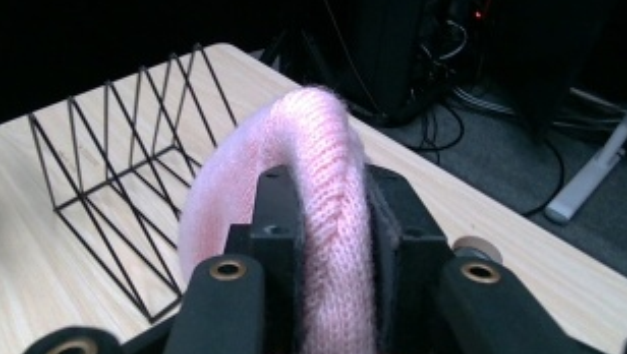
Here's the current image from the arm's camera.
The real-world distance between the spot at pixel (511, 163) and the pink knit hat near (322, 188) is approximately 67.3 inches.
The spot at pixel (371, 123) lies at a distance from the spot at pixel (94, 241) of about 54.4 inches.
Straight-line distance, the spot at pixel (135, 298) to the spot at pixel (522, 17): 65.8 inches.
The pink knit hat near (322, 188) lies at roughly 3.5 inches from the camera.
